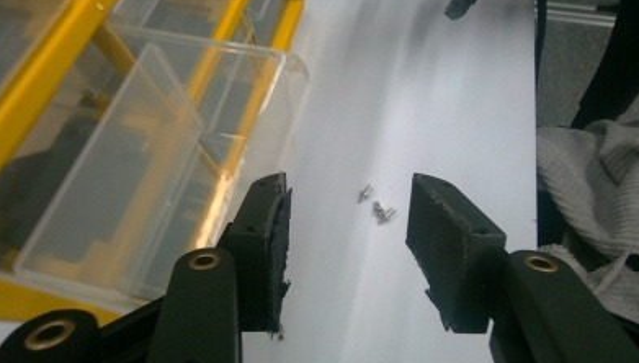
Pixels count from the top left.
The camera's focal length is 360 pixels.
Of the spot at [548, 17] and the spot at [293, 25], which one is farther from the camera?
The spot at [548, 17]
From the camera, how far is the spot at [577, 15]?
121.1 cm
Estimate how far from the lens the spot at [407, 334] is.
28.8 cm
Let me know the depth of the spot at [348, 290].
30.5 cm
How far off is the spot at [577, 15] from the spot at [407, 334]?
141.6 cm
